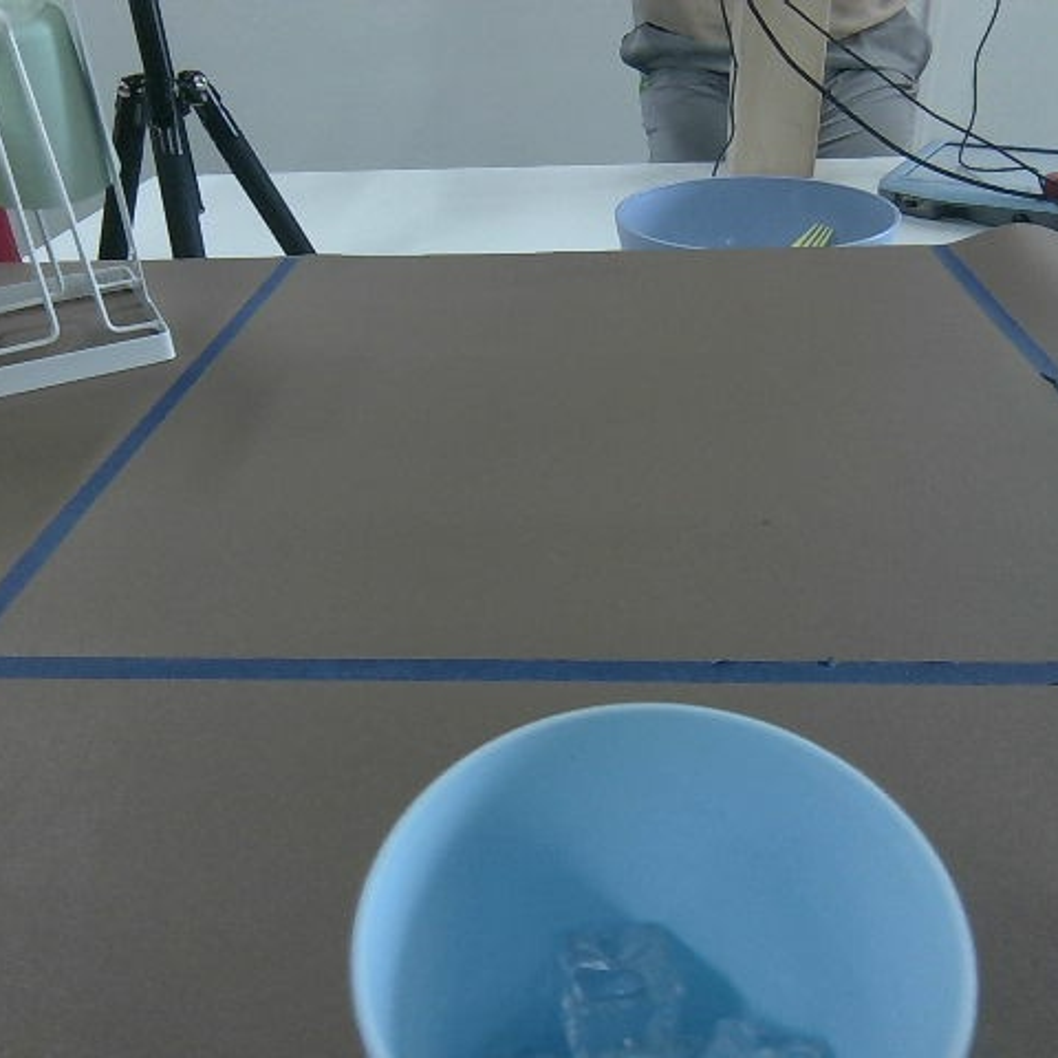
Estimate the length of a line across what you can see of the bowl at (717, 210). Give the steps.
Actual span: about 19.7 cm
Opposite edges: (616, 212), (898, 212)
Span in pixels = 898 - 616 = 282 px
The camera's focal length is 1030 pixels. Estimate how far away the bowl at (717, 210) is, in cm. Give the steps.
Distance = focal length * actual span / span in pixels = 1030 * 19.7 / 282 = 72.0 cm
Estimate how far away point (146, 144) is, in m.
0.787
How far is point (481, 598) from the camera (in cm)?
33.3
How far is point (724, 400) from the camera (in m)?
0.452
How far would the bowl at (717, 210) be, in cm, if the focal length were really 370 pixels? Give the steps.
Distance = focal length * actual span / span in pixels = 370 * 19.7 / 282 = 25.8 cm
